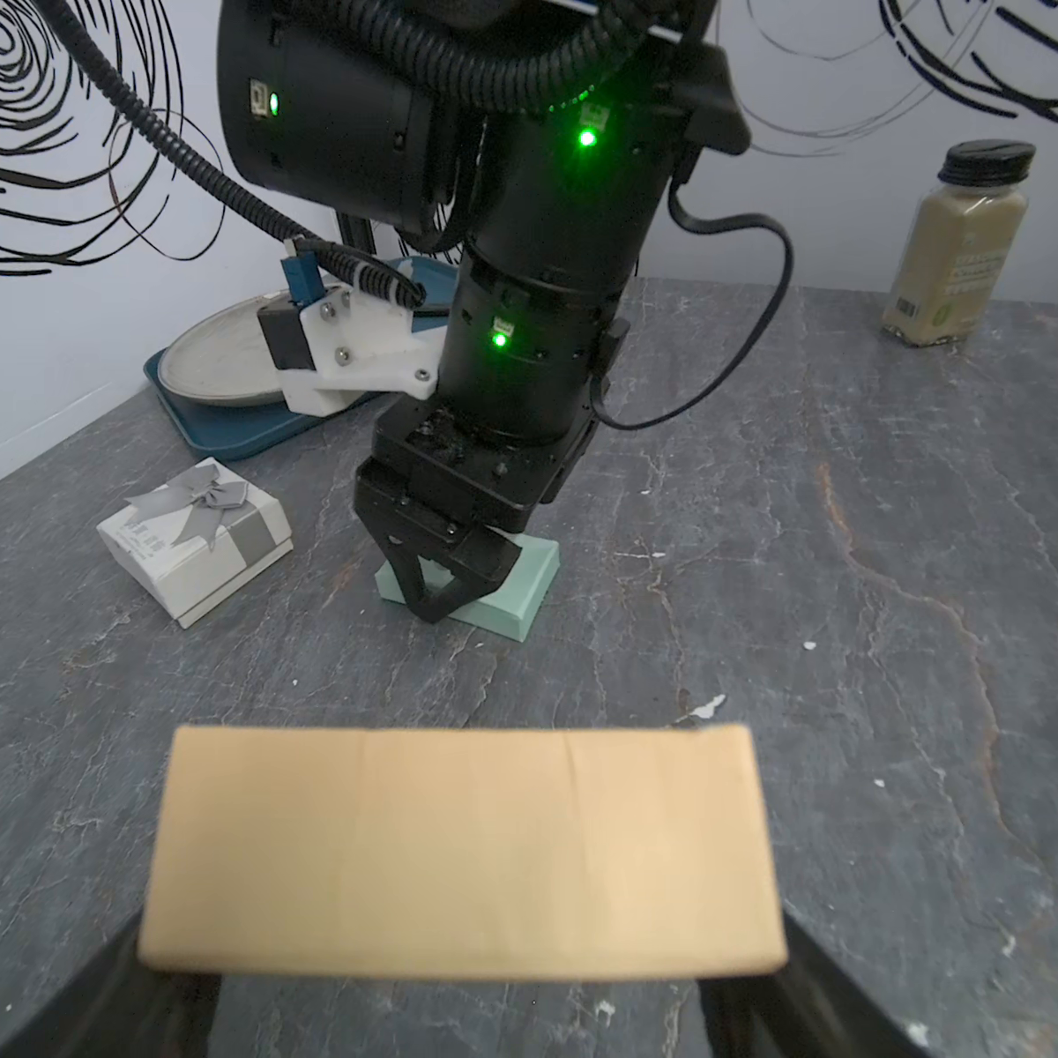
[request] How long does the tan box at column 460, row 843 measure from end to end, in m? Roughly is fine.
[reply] I'd say 0.08 m.
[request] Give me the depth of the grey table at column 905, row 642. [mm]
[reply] 251 mm from the camera.
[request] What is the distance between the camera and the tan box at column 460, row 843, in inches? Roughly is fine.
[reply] Looks like 3 in.
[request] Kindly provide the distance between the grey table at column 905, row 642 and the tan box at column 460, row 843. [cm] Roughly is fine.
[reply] That's roughly 26 cm.
